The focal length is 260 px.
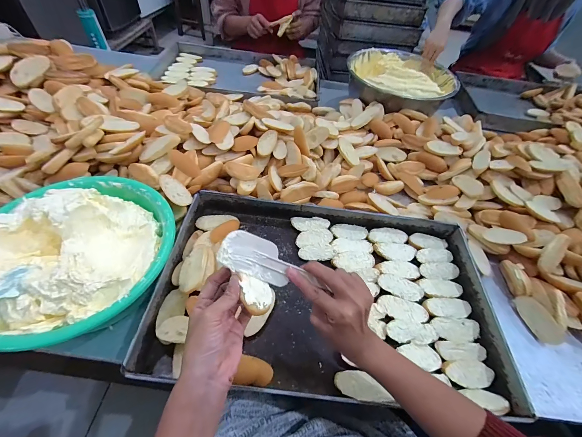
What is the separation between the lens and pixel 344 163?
722mm

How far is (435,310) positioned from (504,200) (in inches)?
13.67

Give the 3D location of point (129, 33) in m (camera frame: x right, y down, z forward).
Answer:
(-1.276, -1.462, 2.069)

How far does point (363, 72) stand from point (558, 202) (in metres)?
0.719

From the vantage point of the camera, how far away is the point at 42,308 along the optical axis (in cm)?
36.4

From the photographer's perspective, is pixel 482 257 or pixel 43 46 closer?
pixel 482 257

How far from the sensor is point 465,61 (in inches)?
47.19

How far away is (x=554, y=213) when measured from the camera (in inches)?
23.86

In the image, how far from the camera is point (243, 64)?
43.41 inches

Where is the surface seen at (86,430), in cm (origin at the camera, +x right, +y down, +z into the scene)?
(-63.9, 66.4, 81.8)

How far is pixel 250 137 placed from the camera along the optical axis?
25.93 inches

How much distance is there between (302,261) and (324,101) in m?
0.727

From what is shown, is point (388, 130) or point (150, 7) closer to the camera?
point (388, 130)

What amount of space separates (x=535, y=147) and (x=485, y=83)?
64.9 centimetres

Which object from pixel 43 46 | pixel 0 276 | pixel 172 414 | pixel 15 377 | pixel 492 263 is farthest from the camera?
pixel 15 377

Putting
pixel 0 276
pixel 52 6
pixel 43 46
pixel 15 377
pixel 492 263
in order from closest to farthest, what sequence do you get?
pixel 0 276 < pixel 492 263 < pixel 43 46 < pixel 15 377 < pixel 52 6

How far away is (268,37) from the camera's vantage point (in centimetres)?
117.5

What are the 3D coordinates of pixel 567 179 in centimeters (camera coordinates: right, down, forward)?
(65.8, -9.3, 62.1)

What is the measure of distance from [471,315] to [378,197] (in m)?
0.310

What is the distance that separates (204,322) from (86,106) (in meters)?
0.654

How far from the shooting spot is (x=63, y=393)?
0.843 m

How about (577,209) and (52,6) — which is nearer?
(577,209)

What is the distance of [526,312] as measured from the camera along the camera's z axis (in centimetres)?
52.8
